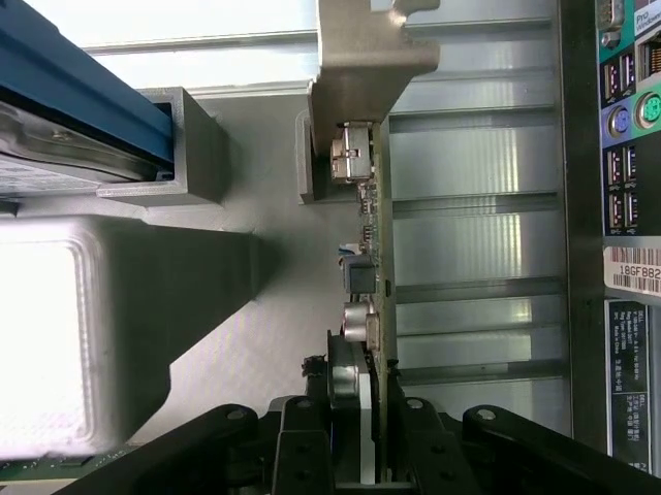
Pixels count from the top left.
Q1. Work out whether the spot at (147, 448) or the spot at (316, 42) is the more distant one. Tell me briefly.
A1. The spot at (316, 42) is deeper.

Q2. Work out whether the spot at (144, 168) or the spot at (390, 160) is the more distant one. Tell me briefly.
A2. The spot at (390, 160) is deeper.

Q3. Work out whether the spot at (626, 18) or the spot at (477, 427) is the more distant one. Tell me briefly.
A3. The spot at (626, 18) is deeper.

Q4. In this picture, how far from the camera is the spot at (185, 178)? No need to be exact. Tell me briefly.
A4. Its depth is about 15 cm.

